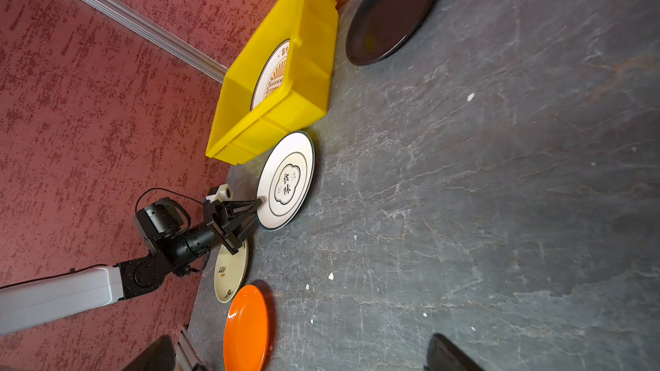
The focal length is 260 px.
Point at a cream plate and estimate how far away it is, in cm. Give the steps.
Pixel: (286, 174)
Edges: (268, 229), (301, 131)
Apparent span = √((301 - 268)² + (229 - 131)²) = 103 px
Physical span ≈ 17.8 cm
Depth = focal length · physical span / apparent span = 260 · 17.8 / 103 = 44.9 cm
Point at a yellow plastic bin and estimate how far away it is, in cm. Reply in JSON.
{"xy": [301, 18], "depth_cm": 40.7}
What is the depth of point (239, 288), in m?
0.521
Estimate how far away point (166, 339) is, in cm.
9.3
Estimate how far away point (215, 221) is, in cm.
47.2
